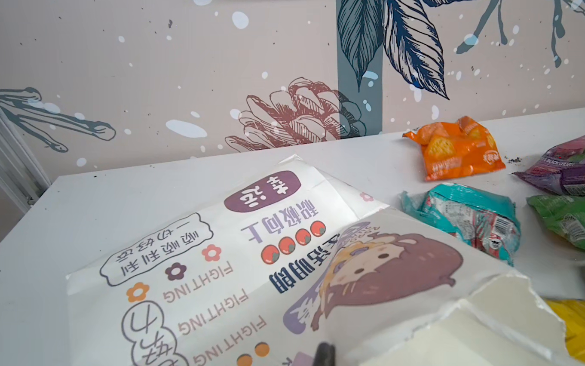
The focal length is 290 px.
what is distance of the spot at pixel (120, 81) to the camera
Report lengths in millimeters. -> Approximately 503 mm.
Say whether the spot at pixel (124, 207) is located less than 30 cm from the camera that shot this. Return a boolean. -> False
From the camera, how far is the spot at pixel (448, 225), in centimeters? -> Approximately 29.7 cm.
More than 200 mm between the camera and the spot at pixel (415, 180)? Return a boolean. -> True
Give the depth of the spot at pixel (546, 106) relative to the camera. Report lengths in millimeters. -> The depth is 569 mm.
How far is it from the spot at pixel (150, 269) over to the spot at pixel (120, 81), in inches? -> They're about 15.0 in apart.
